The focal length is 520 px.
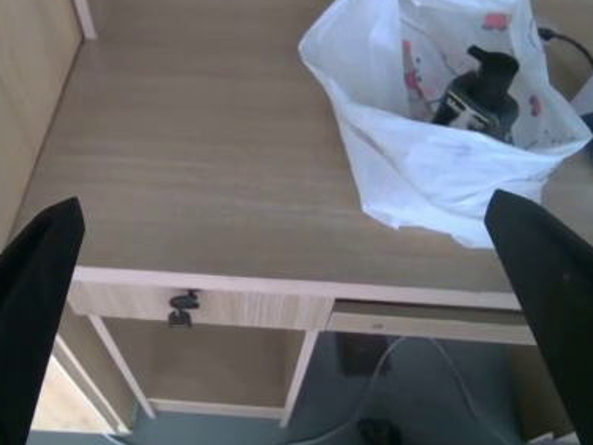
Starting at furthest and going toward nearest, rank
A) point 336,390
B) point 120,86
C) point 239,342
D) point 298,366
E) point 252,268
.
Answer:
1. point 336,390
2. point 239,342
3. point 298,366
4. point 120,86
5. point 252,268

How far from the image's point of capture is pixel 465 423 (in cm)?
110.3

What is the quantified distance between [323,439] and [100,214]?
2.495 feet

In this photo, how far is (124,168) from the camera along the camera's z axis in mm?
516

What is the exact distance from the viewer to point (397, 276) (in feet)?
1.569

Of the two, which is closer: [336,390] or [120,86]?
[120,86]

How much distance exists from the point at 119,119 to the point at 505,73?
374 millimetres

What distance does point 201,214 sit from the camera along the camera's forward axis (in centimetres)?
49.5

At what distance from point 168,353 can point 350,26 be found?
2.285 feet

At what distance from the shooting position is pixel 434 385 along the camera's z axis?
3.738 feet

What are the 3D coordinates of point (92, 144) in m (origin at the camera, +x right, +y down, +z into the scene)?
(-0.214, -0.081, 0.529)

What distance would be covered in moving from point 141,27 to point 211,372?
63.4cm

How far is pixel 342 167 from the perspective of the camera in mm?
546

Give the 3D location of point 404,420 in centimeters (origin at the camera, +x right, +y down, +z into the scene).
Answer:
(21.3, 40.1, 109.2)

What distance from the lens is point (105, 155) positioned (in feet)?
1.715

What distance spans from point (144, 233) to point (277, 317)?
0.173m

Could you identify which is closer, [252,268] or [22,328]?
[22,328]

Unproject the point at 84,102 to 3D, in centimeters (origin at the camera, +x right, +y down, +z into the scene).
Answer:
(-23.6, -13.4, 56.3)

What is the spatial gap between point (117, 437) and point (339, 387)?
465 millimetres

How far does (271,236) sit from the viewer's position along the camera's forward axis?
0.489 m

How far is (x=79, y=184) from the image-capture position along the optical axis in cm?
49.9

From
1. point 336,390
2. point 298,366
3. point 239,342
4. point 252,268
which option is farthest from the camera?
point 336,390
